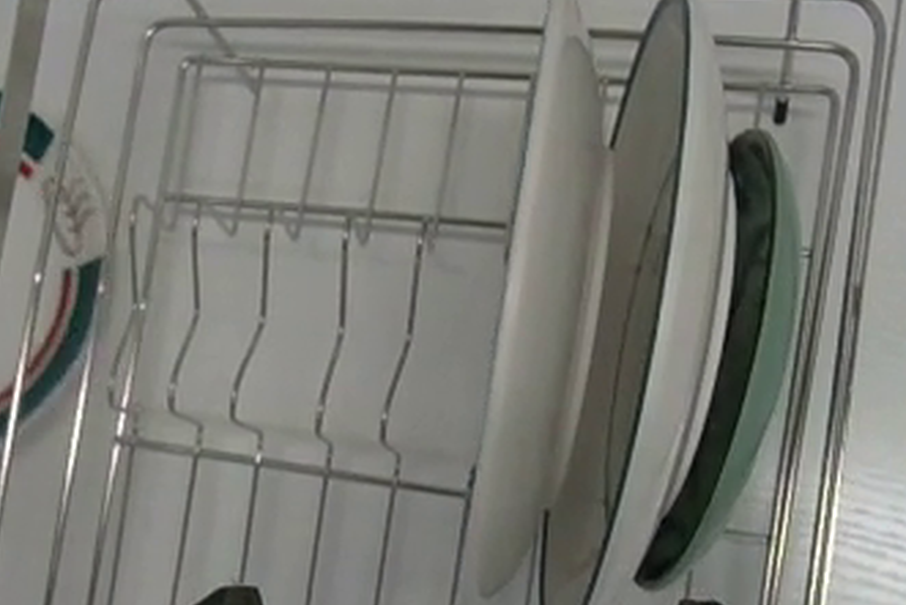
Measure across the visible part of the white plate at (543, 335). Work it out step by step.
Actual size ≈ 14.3 cm
Edge pixels: (512, 577), (587, 31)
Apparent size = sqrt((587 - 512)^2 + (577 - 31)^2) = 551 px
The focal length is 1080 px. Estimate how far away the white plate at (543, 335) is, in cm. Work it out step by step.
Distance from the camera = focal length * actual size / apparent size = 1080 * 14.3 / 551 = 28.0 cm
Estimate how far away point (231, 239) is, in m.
0.485
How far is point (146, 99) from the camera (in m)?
0.502
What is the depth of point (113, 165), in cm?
50.5
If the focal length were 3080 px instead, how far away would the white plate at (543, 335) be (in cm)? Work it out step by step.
Distance from the camera = focal length * actual size / apparent size = 3080 * 14.3 / 551 = 79.9 cm
